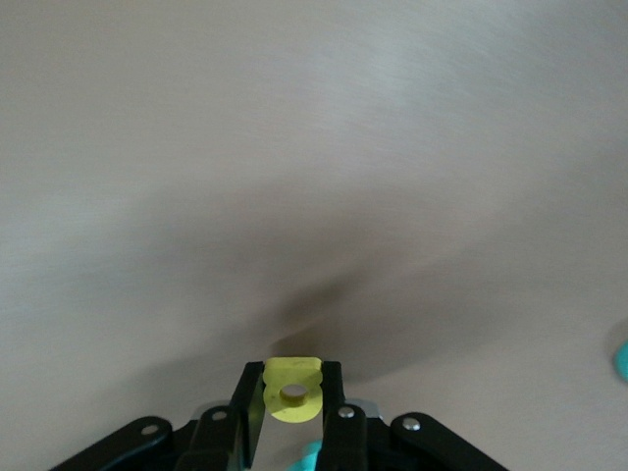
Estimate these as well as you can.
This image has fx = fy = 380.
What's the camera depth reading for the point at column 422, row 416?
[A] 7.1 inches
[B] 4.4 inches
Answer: [B]
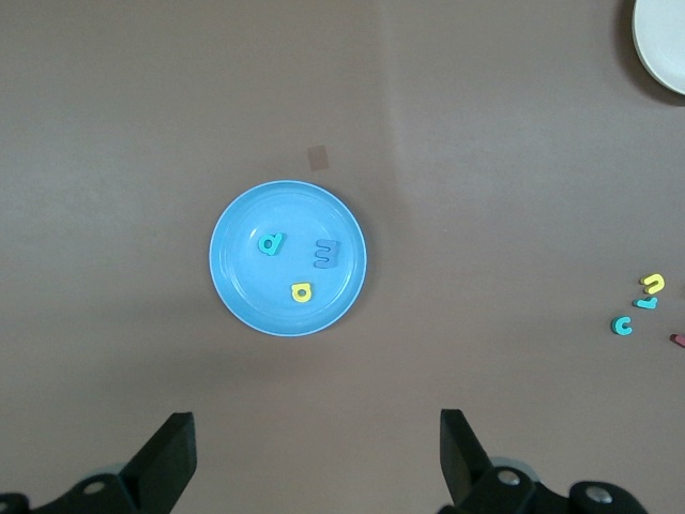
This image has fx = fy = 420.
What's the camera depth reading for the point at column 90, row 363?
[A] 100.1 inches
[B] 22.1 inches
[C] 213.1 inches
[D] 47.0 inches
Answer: [B]
